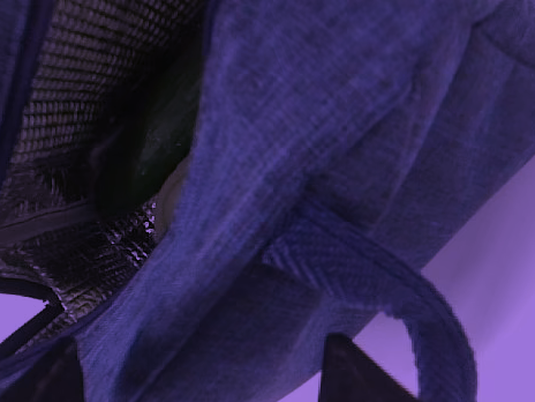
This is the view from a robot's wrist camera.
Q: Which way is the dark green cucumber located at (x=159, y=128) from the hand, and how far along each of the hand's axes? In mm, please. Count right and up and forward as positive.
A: (-13, 21, 150)
